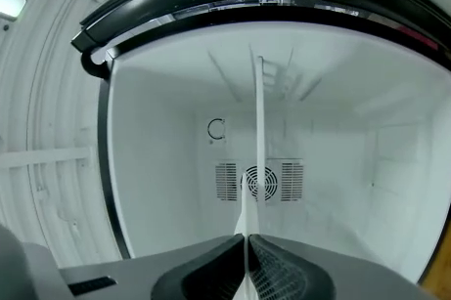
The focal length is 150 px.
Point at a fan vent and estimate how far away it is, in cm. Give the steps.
Position in the image: (225, 170)
Edge pixels: (226, 163), (226, 200)
Apparent size = 200 - 163 = 37 px
Actual size ≈ 9.0 cm
Distance from the camera = focal length × actual size / apparent size = 150 × 9.0 / 37 = 36.5 cm
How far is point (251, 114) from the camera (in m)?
0.32
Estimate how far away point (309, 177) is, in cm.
31.8
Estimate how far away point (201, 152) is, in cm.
34.0
